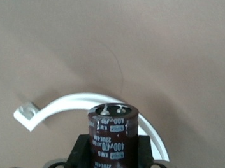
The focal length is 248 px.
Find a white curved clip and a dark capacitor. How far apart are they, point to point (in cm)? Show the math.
White curved clip: at (66, 107), depth ≈ 23.8 cm
Dark capacitor: at (112, 147), depth ≈ 14.0 cm
Difference in the image plane ≈ 5.1 cm
Depth difference = 23.8 - 14.0 = 9.8 cm
Total distance = √(difference in the image plane² + depth difference²) = √(5.1² + 9.8²) = 11.0 cm
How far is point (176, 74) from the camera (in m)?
0.226
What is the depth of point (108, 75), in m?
0.244
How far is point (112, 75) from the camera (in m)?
0.243
